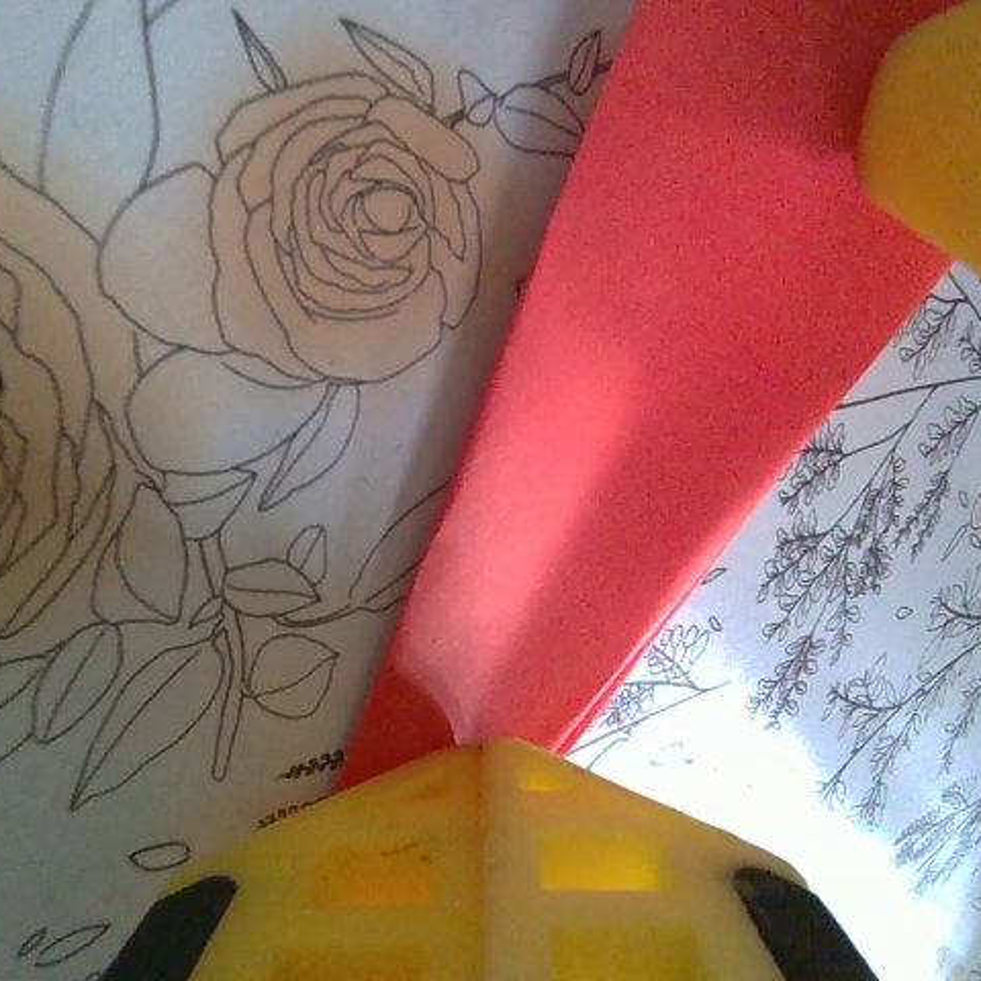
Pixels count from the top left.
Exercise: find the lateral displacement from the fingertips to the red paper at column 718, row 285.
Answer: Right: 0.026 metres
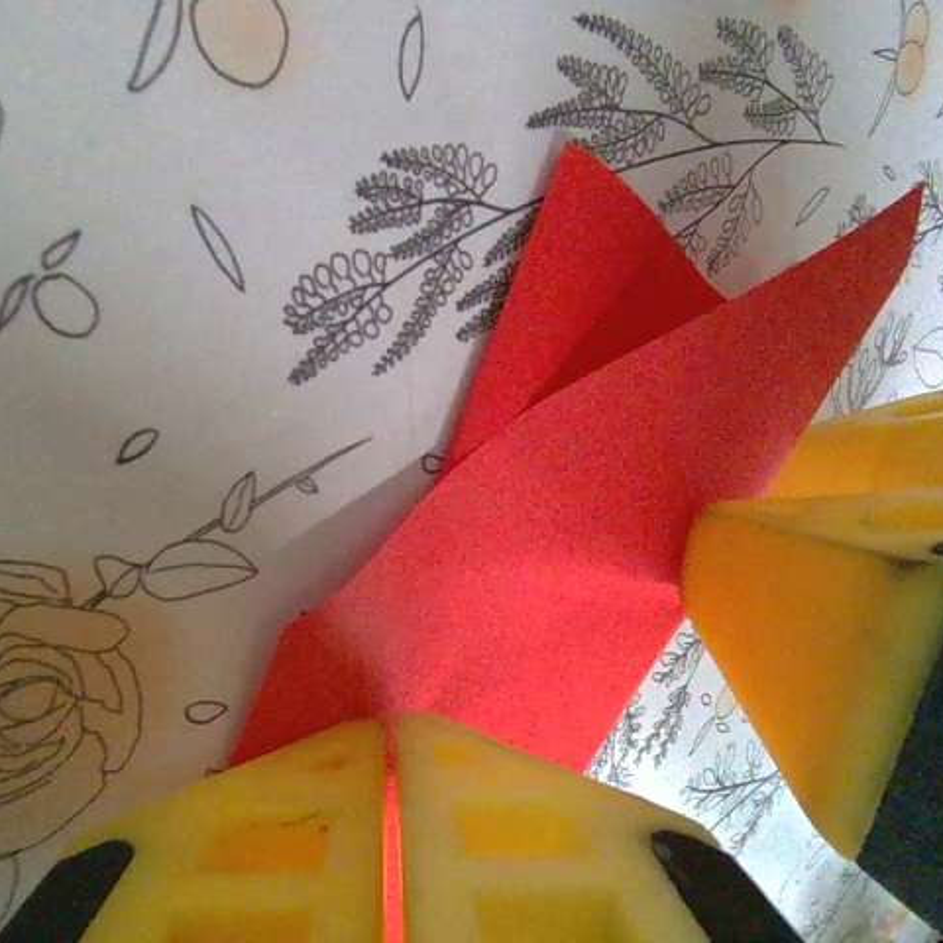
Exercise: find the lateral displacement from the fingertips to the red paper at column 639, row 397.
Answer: Right: 0.032 metres
